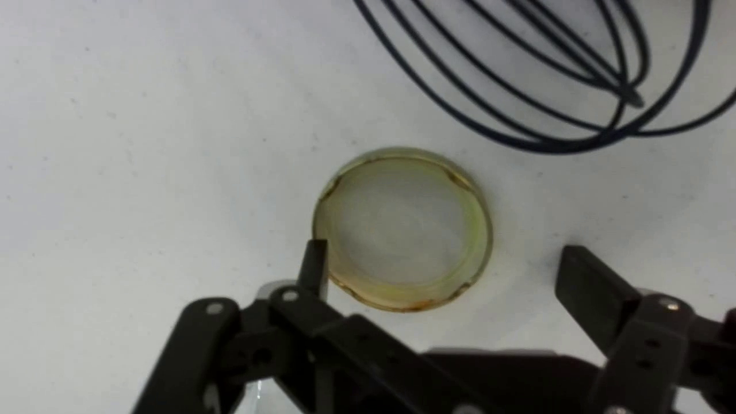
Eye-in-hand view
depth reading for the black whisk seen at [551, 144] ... 14 centimetres
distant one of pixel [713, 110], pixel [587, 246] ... pixel [587, 246]
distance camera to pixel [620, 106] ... 13 centimetres
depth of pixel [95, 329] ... 21 centimetres
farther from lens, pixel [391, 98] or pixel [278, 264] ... pixel [278, 264]
